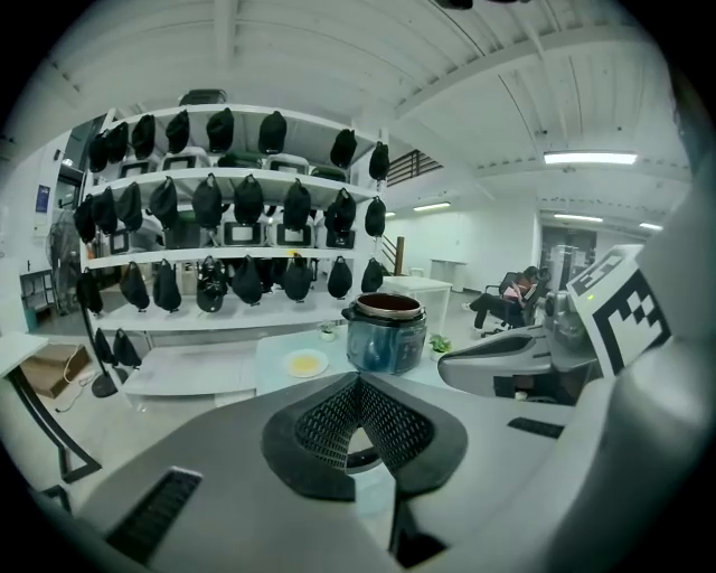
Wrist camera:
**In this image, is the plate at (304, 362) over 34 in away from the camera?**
no

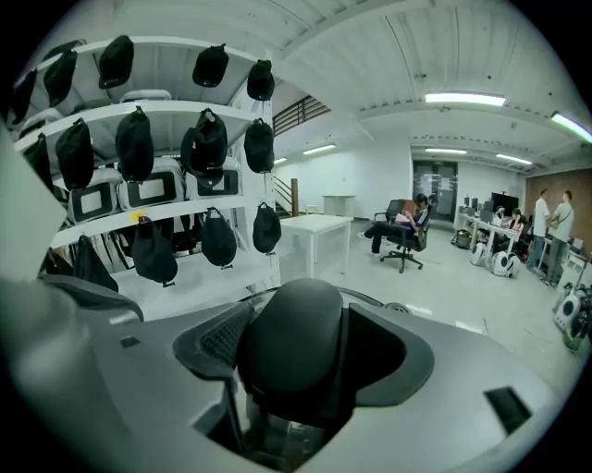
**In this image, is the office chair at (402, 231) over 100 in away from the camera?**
no

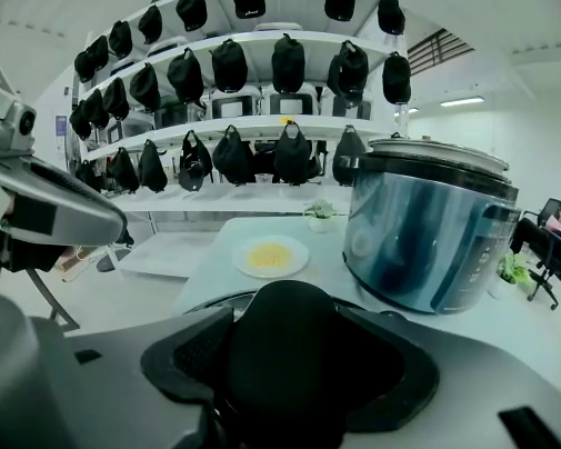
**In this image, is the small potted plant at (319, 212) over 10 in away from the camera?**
yes

